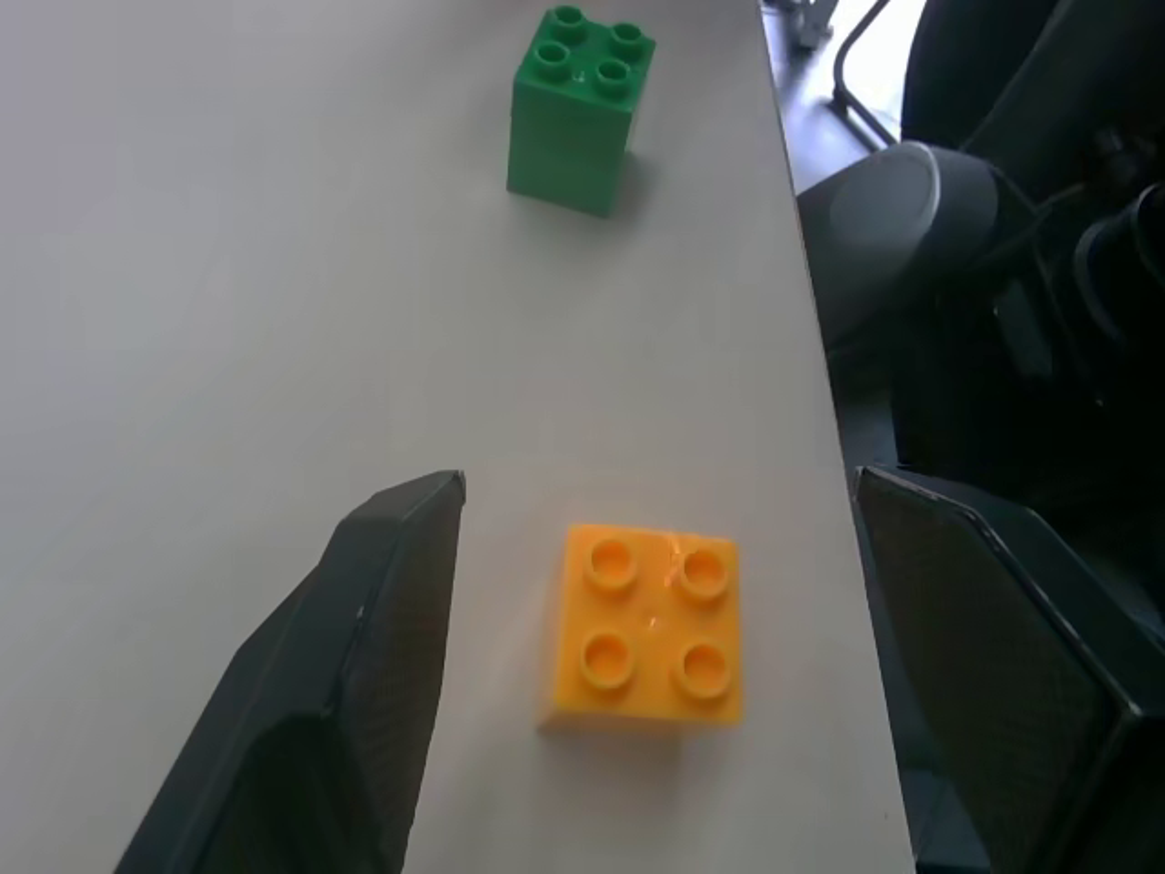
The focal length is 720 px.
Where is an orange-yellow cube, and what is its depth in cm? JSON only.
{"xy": [645, 636], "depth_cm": 12.0}
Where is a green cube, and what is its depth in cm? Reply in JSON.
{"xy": [579, 77], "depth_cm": 17.5}
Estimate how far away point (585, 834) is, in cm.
12.8
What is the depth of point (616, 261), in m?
0.194
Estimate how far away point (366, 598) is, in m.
0.066
